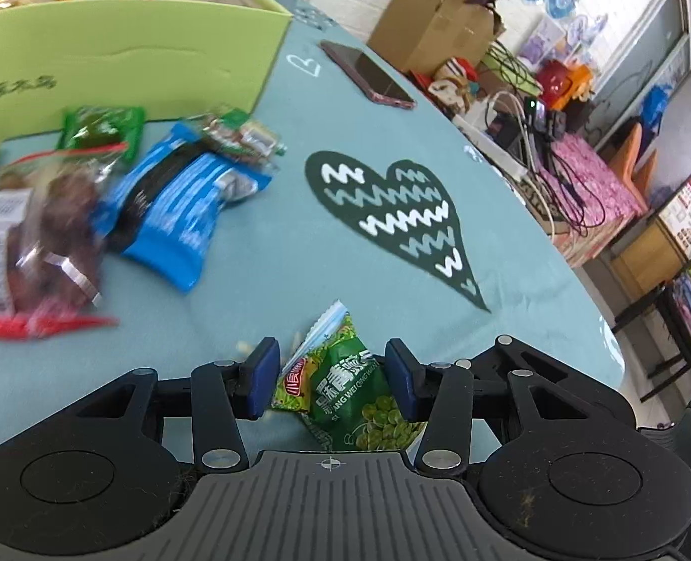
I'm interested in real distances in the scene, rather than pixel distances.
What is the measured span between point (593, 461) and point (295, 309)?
6.13 inches

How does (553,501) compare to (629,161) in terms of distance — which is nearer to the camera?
(553,501)

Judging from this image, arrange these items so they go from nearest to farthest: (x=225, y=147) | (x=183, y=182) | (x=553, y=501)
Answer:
(x=553, y=501) → (x=183, y=182) → (x=225, y=147)

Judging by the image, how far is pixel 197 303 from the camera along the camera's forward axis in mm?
166

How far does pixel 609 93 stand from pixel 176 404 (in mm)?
2638

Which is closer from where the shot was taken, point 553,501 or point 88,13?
point 553,501

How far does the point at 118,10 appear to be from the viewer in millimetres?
138

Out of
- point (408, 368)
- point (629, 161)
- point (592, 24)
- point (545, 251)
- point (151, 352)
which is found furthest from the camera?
point (629, 161)

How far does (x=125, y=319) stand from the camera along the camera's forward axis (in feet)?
0.472

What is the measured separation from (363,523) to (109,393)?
6.9cm

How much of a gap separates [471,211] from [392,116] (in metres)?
0.144

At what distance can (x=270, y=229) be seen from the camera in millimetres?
213

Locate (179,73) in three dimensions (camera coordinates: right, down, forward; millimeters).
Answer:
(-108, -134, 199)

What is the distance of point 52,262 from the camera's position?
0.373ft

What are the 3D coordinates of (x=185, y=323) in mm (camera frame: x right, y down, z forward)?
(-72, 20, 158)

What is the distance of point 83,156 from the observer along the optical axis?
0.476ft

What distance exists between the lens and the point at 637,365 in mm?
1910

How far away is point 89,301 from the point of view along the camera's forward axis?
0.126m

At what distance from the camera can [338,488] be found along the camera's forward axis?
5.6 cm

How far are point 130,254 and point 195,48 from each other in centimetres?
13.9

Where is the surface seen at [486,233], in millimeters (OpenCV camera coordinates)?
(129, -42, 326)

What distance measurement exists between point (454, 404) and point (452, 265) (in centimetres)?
20.3

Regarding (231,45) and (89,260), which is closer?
(89,260)
